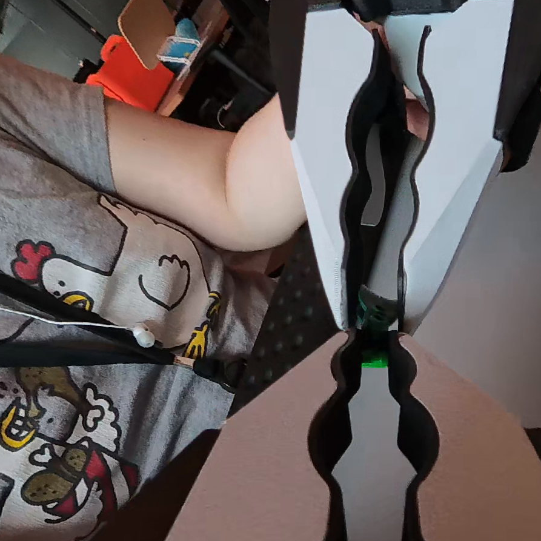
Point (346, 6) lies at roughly 18.1 cm from the camera.
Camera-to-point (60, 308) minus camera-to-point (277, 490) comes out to 31.1 cm.
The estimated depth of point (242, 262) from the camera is 51.9 cm.
